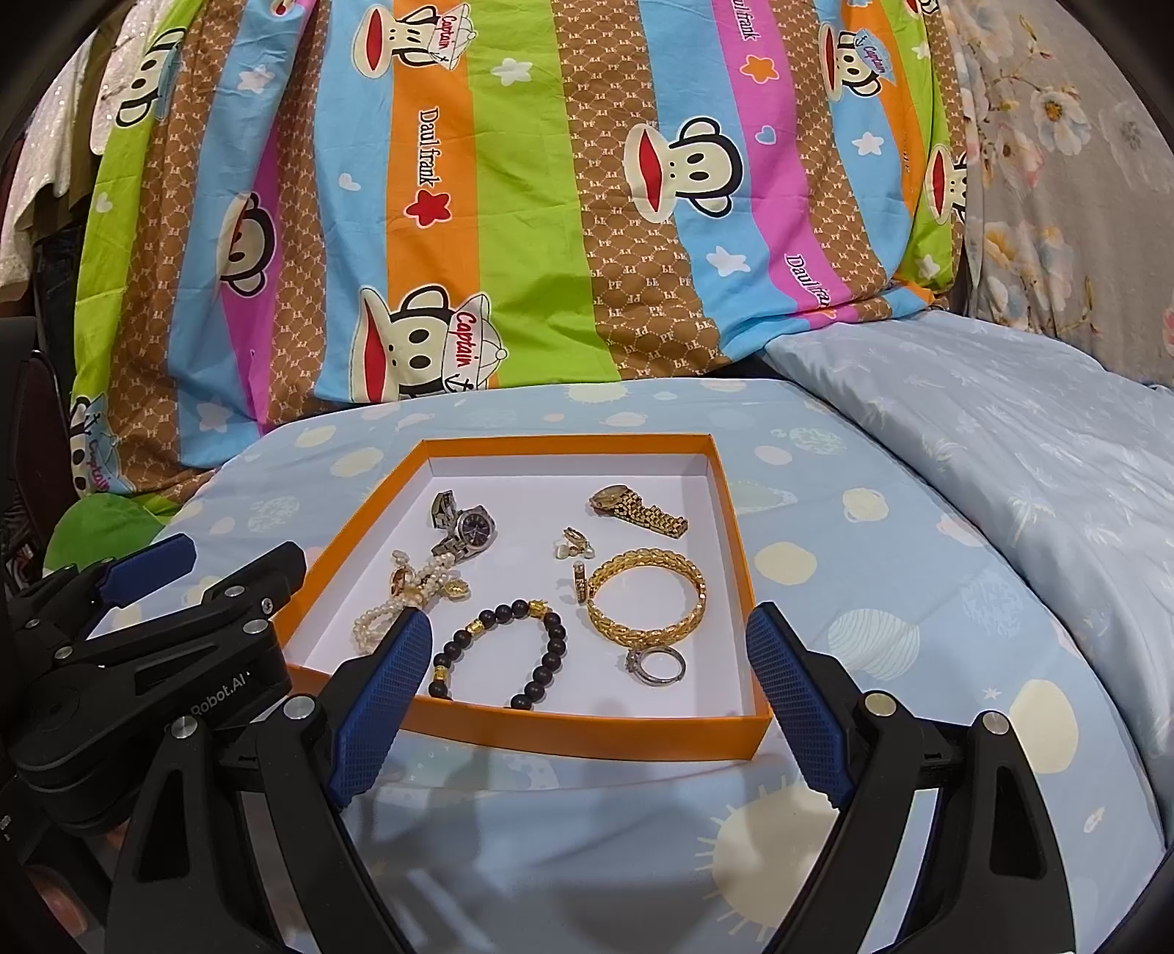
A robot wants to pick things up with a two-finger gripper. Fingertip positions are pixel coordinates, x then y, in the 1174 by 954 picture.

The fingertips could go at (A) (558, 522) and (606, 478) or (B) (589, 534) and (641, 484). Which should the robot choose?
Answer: B

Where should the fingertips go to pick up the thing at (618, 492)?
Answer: [[599, 534], [638, 484]]

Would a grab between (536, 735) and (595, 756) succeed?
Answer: No

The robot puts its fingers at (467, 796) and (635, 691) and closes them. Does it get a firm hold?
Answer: Yes

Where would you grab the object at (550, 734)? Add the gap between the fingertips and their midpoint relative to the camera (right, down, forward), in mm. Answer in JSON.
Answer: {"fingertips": [[612, 816], [616, 691]], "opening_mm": 52, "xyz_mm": [9, 89, 141]}

